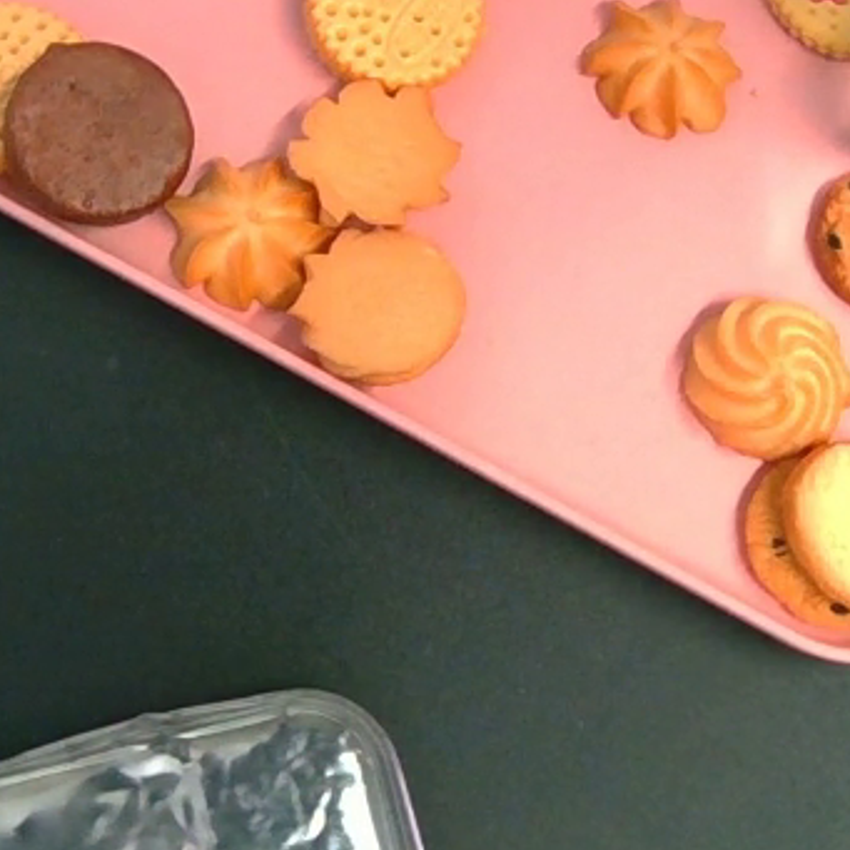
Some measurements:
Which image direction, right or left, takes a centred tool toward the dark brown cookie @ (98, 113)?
left
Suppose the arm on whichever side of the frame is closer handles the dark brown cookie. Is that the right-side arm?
no
